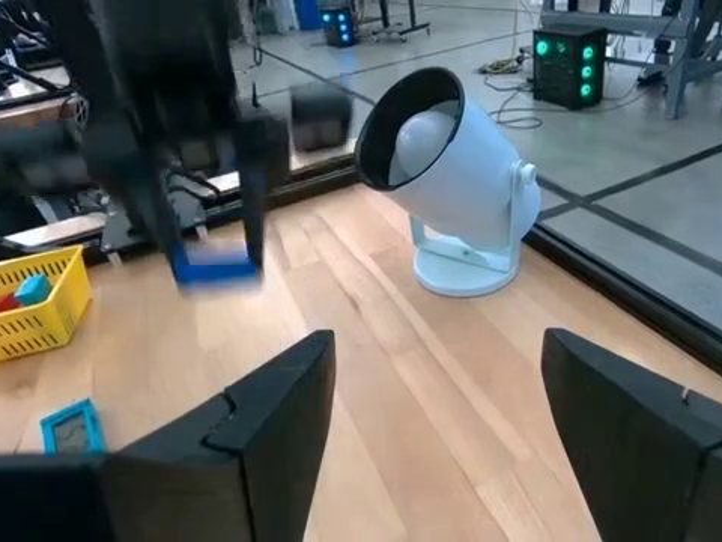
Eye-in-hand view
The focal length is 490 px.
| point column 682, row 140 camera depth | 259 cm. |
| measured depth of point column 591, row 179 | 238 cm. |
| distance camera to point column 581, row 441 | 9 cm. |
